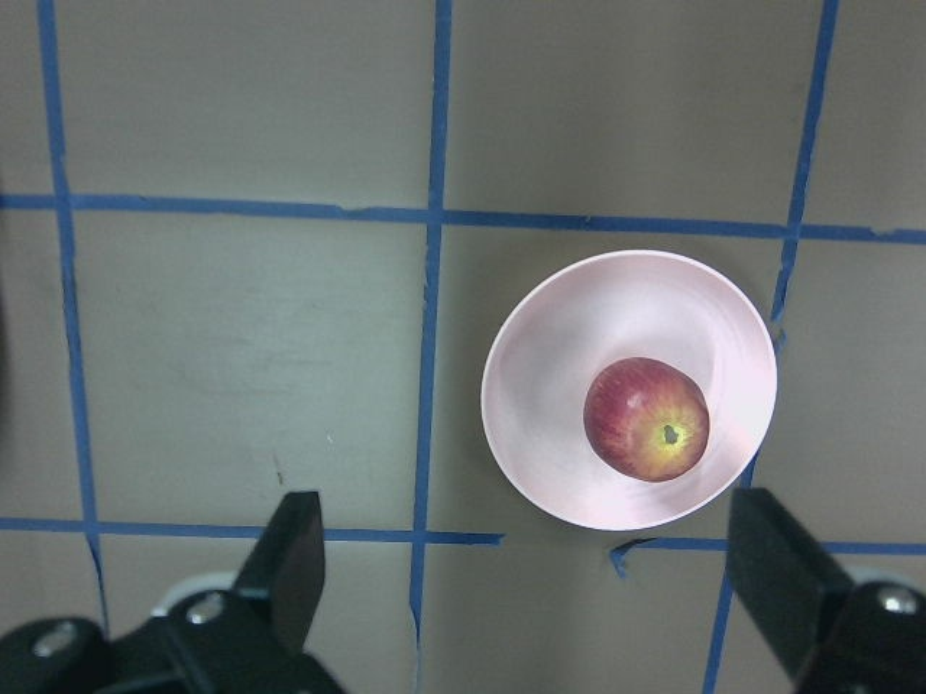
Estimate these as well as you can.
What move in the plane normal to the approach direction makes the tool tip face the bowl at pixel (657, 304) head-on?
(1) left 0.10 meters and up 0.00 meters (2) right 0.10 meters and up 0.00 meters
(2)
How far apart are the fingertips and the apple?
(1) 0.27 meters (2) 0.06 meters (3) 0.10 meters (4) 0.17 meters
(1)
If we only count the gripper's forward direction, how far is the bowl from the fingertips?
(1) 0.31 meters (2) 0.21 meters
(1)
